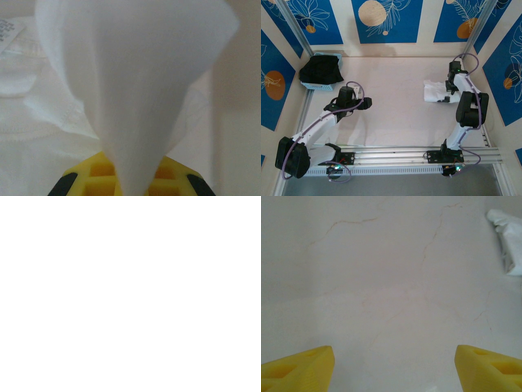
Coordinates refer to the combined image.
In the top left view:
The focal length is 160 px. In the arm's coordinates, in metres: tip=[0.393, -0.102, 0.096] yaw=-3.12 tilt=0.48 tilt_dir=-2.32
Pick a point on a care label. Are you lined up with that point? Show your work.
Care label: pixel (9, 30)
Going straight down, the gripper lands at: (104, 120)
Error right in the image ≈ -0.079 m
Error up in the image ≈ 0.085 m
Image right, in the arm's axes = (cos(yaw), sin(yaw)) = (cos(-3.12), sin(-3.12)) = (-1.000, -0.022)
Image up, in the arm's axes = (-sin(yaw), cos(yaw)) = (0.022, -1.000)
Move = error right × image right + error up × image up = -0.079 × (-1.000, -0.022) + 0.085 × (0.022, -1.000) = (0.081, -0.083) m
Goal = tip + move = (0.393, -0.102) + (0.081, -0.083) = (0.474, -0.185) m
Distance to move = √(0.081² + (-0.083)²) = 0.116 m
Lined up (within 0.02 m)? 0.116 ≥ 0.02, so no
